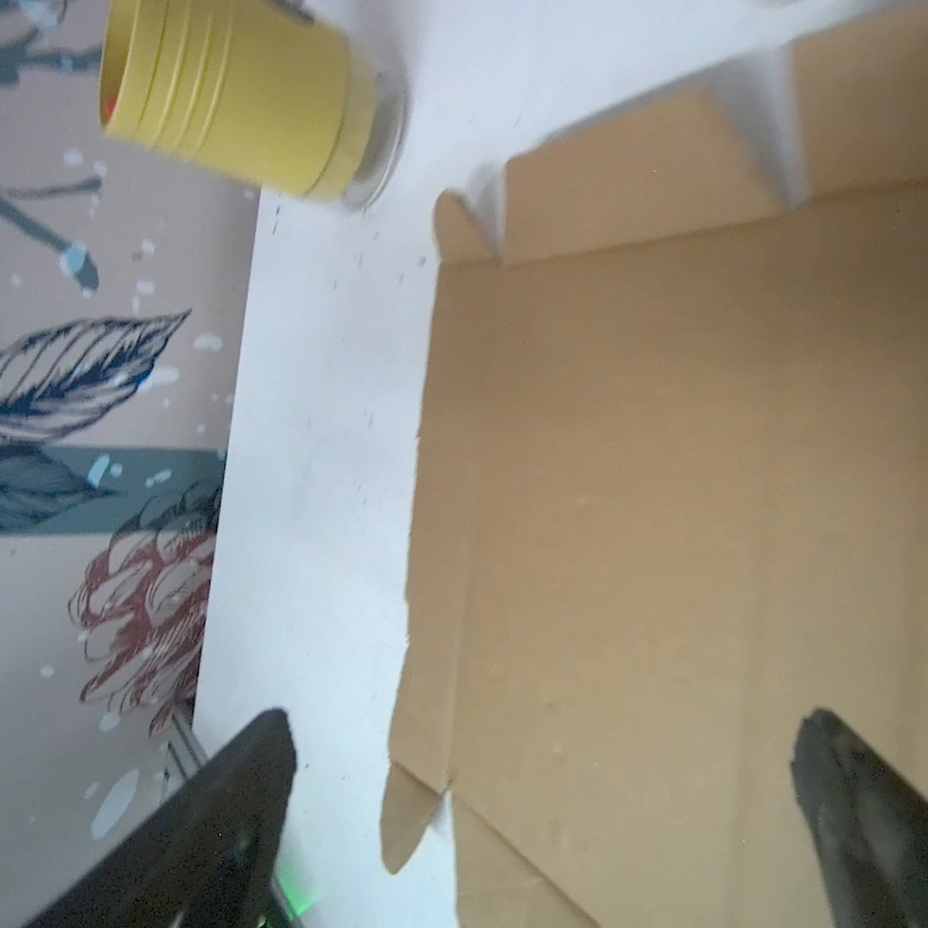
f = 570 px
### Which side edge of the image, right or left, would the cardboard @ x=916, y=456 reach first if pushed sideways along the shortest route out?
A: right
B: left
A

### Would moving the gripper right in the camera's view bring it closer to the yellow cup @ x=232, y=83?
A: yes
B: no
B

